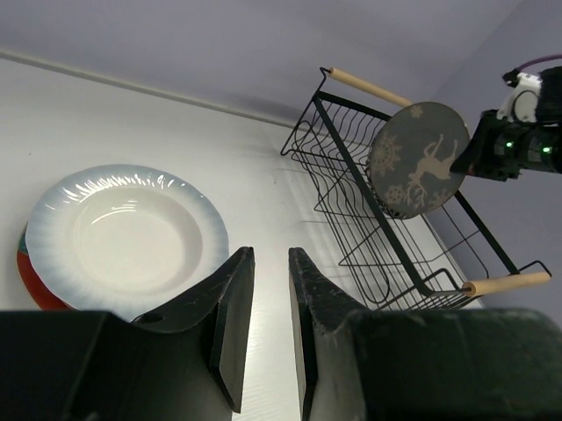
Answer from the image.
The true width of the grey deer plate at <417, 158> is 0.140 metres.
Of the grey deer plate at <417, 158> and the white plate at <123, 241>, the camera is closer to the white plate.
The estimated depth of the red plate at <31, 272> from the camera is 0.338 metres.
